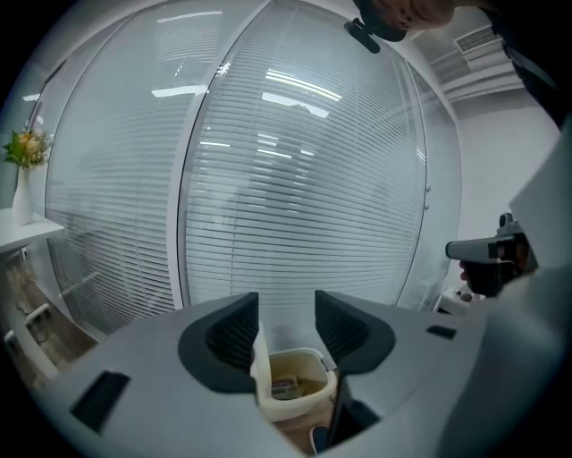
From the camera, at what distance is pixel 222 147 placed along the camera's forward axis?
0.864 ft

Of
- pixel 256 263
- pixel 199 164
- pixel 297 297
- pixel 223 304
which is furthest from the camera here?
pixel 297 297

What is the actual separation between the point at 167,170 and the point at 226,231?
0.646ft

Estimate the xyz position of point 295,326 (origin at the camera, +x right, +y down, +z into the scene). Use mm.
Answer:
(32, 375, 454)

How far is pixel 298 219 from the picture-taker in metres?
0.356

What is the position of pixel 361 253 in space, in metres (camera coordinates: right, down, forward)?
(0.276, 0.089, 0.459)

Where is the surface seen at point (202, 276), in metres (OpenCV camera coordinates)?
(-0.224, 0.125, 0.313)

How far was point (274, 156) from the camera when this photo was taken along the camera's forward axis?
304 mm

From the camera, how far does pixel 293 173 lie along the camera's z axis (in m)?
0.326

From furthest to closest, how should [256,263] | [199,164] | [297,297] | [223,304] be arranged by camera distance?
[297,297], [256,263], [199,164], [223,304]

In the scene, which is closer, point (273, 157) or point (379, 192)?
point (273, 157)

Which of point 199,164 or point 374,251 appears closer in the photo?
point 199,164

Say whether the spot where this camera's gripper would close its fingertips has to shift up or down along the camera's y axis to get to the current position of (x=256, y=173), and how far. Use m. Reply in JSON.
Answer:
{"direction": "up", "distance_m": 0.185}

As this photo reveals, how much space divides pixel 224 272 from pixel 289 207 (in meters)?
0.240

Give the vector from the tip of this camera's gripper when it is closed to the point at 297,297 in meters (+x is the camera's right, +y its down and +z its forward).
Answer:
(0.026, 0.174, 0.314)

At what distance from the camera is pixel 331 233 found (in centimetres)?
39.7

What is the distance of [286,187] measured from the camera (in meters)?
0.328

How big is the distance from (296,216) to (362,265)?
342 mm

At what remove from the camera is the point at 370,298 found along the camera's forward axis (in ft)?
1.792

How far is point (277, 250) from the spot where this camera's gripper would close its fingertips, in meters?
0.258

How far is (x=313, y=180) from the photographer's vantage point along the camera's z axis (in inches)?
13.51

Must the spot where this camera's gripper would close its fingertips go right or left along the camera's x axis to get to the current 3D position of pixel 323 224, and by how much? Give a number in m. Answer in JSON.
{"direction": "right", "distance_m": 0.099}

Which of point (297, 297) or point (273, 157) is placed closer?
point (273, 157)

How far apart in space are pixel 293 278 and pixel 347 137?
46.7cm

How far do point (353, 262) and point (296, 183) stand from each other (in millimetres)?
346

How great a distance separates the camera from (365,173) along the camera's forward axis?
15.26 inches

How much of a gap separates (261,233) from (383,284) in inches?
24.91
